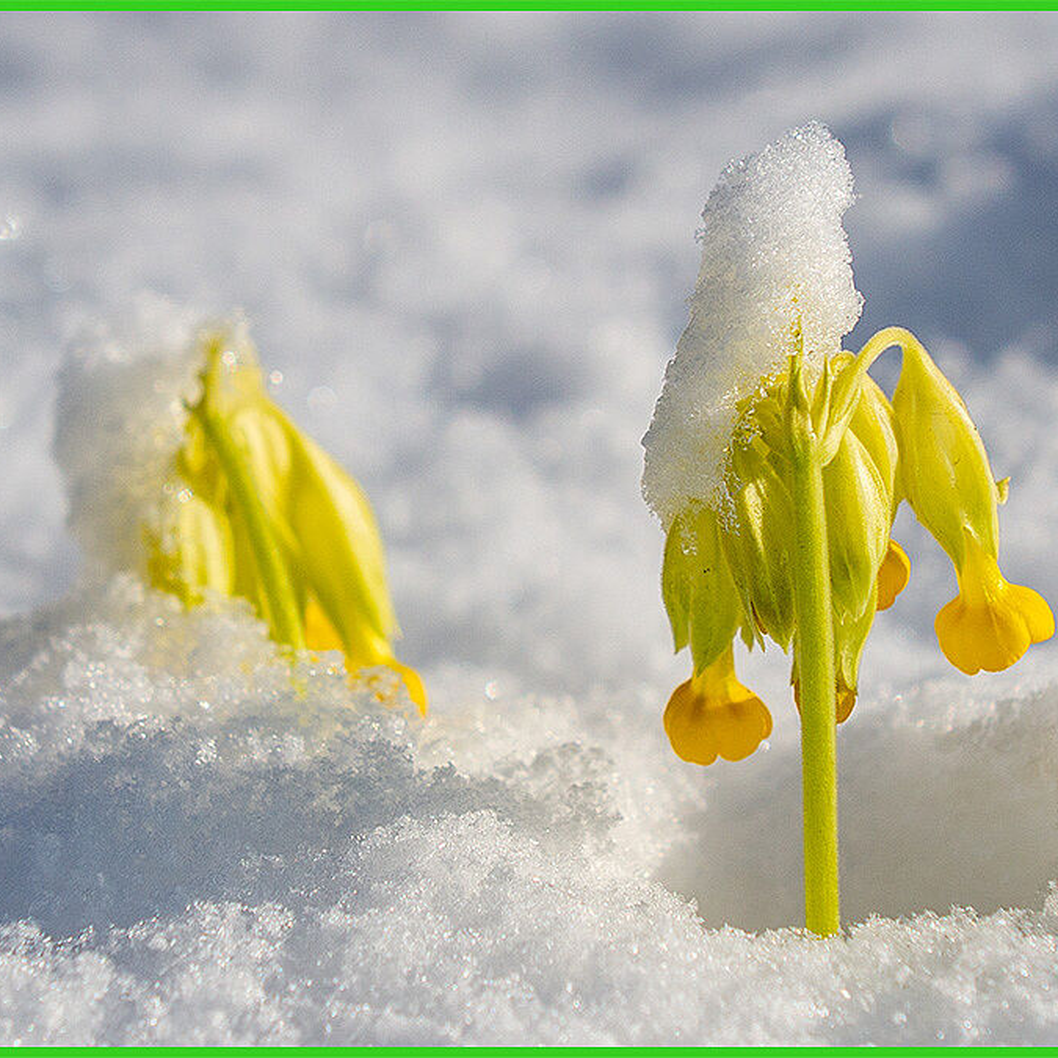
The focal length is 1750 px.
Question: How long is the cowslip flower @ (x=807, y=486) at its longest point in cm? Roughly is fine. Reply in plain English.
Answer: The longest side of the cowslip flower @ (x=807, y=486) is approximately 6 cm.

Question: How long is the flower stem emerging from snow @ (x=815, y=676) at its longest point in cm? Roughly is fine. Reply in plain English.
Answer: The longest side of the flower stem emerging from snow @ (x=815, y=676) is approximately 4 cm.

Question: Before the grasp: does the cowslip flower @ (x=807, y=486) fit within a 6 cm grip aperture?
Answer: Yes

